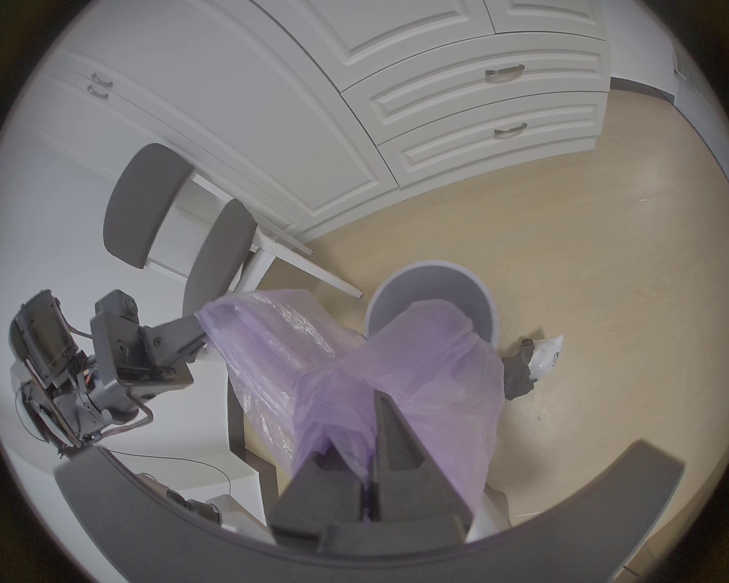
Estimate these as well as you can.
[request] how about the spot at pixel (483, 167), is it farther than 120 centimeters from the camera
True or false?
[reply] False.
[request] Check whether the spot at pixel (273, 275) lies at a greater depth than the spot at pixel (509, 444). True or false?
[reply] True.
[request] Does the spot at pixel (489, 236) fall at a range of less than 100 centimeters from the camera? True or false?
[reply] True.
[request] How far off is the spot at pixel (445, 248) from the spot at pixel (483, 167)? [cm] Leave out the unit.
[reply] 33.4
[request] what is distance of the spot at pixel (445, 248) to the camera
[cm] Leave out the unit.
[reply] 57.8
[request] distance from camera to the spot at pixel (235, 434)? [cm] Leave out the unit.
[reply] 78.6
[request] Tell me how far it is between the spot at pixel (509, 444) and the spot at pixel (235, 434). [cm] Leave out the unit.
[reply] 119.6
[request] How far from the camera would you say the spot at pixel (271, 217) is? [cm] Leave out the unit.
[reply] 73.2
